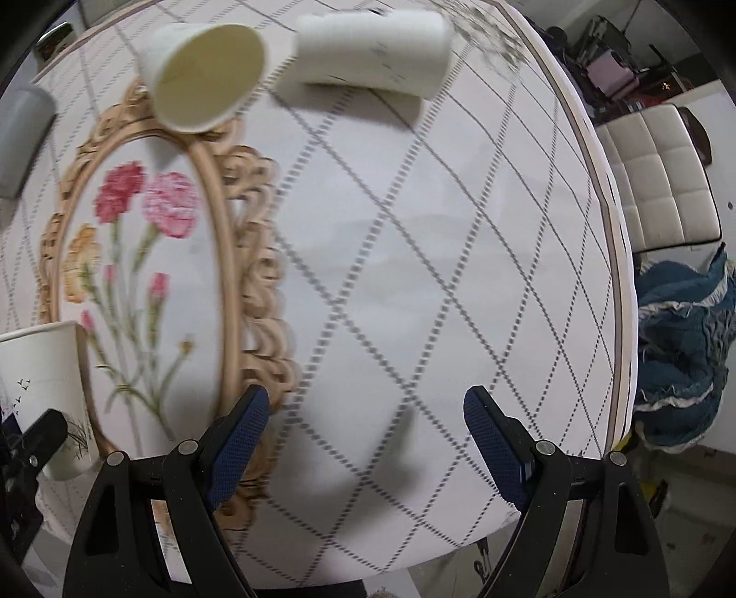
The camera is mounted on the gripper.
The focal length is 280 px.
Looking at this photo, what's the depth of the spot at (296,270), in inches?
5.8 in
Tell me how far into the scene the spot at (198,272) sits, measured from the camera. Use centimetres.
13.6 cm
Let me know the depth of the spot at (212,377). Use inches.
5.4 in
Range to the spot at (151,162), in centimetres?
12.5 cm
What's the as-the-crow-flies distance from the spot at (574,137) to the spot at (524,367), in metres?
0.256 m
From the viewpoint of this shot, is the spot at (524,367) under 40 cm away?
Yes
